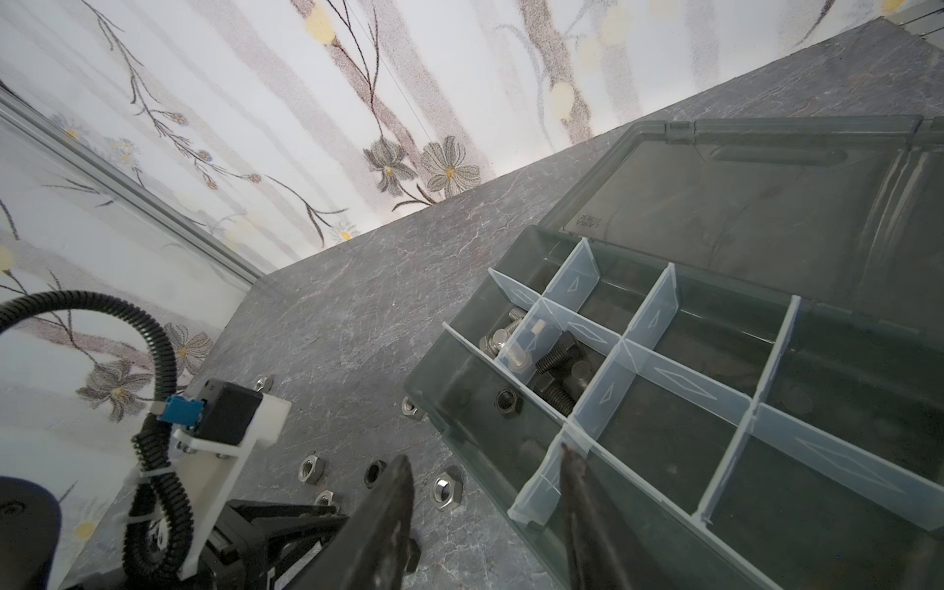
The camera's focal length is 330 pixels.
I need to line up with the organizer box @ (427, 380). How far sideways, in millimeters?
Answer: left 50 millimeters
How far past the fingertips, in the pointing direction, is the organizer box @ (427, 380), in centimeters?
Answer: 18.0 centimeters
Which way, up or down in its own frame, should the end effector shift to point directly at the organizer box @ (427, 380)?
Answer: down
